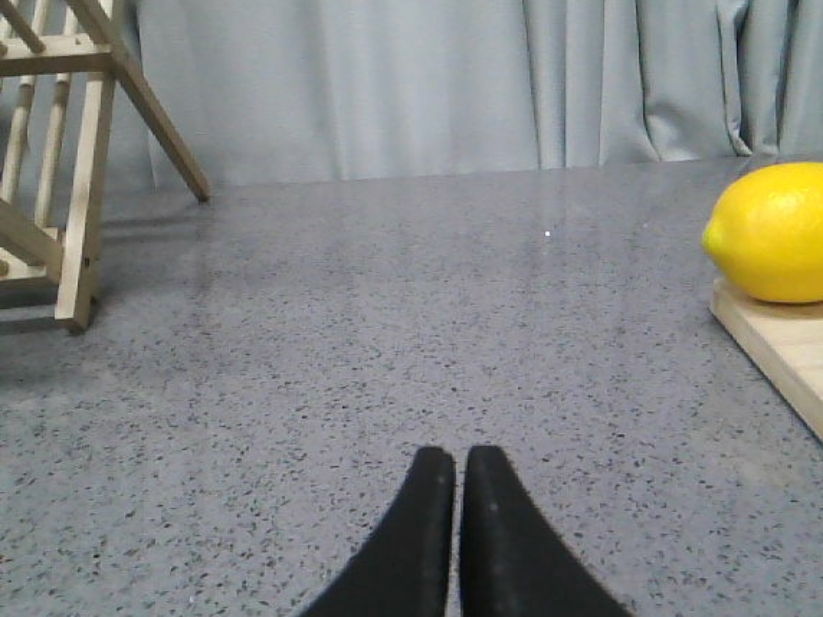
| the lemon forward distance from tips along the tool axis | 195 mm |
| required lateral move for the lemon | Right |
